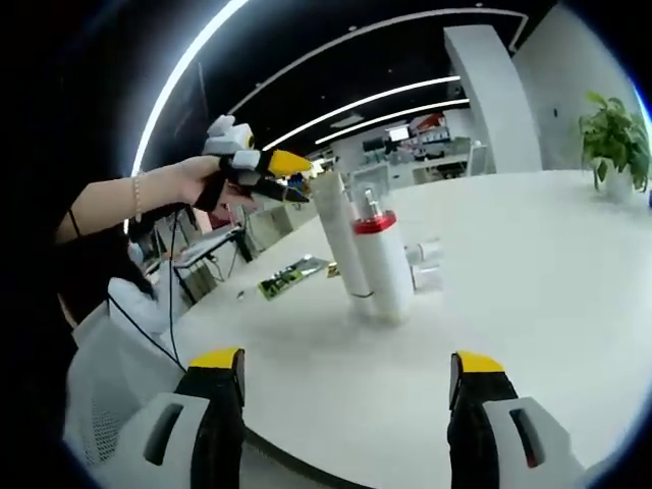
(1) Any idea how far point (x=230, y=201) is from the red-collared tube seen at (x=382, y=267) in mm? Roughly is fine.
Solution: roughly 253 millimetres
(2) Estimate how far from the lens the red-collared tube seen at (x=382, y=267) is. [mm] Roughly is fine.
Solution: roughly 223 millimetres
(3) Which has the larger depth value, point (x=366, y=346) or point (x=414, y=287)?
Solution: point (x=414, y=287)
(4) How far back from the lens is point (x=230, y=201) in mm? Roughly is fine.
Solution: roughly 305 millimetres
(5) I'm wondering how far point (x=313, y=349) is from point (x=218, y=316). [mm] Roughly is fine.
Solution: roughly 301 millimetres
